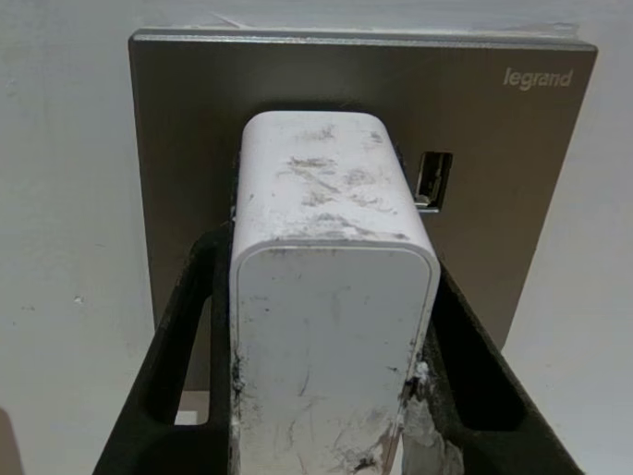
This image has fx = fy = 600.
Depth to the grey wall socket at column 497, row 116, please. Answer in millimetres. 126 millimetres
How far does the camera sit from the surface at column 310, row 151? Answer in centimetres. 10.8 centimetres
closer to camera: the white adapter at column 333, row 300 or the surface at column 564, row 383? the white adapter at column 333, row 300
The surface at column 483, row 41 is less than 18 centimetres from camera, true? yes
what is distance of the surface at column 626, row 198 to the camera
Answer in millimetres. 148 millimetres
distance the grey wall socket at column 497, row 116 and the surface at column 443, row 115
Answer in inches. 0.4 inches
